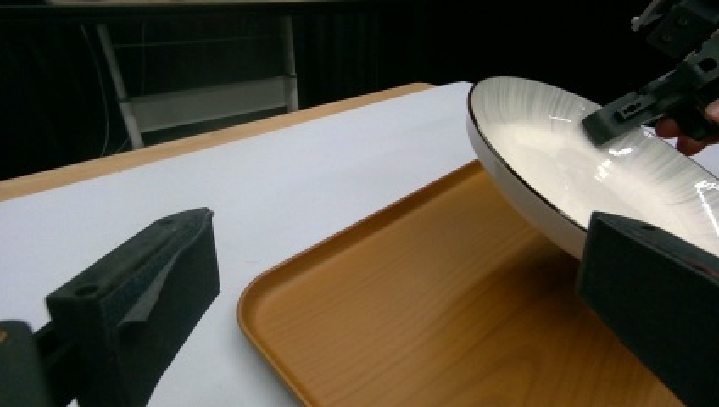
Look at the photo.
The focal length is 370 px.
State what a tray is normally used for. A tray is normally used for carrying or serving food, drinks and dishes.
How far does the tray at (407, 306) lie from the point of view of this shot? Measure in cm. Digits only. 22.7
Camera distance of the point at (550, 161)? Measure in cm. Digits only. 25.2
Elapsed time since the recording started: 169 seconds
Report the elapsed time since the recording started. The elapsed time since the recording started is 169 seconds.
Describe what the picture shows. A dark gripper holds a tilted white dish with a dark rim over a brown tray on a white tabletop, with another gripper's dark jaws in the foreground.
farther from camera: the surface at (519, 112) than the surface at (677, 282)? True or false? True.
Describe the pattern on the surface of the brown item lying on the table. Wood grain
